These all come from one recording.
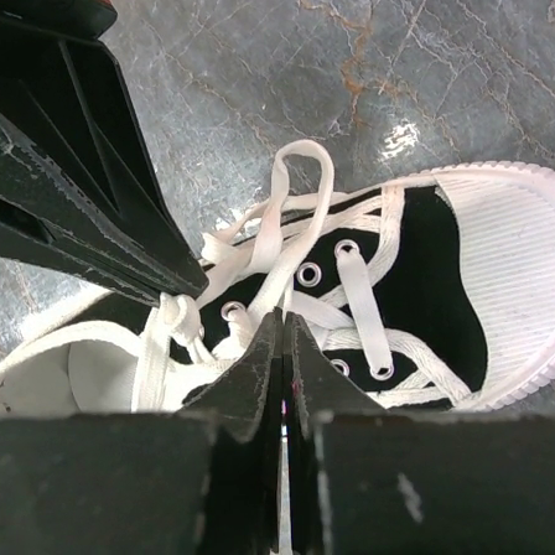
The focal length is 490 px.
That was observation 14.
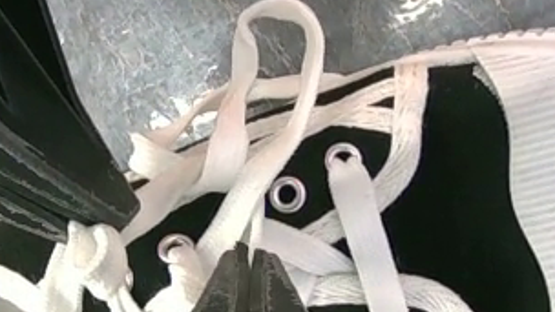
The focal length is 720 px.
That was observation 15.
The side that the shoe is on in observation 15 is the right.
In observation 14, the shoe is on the right.
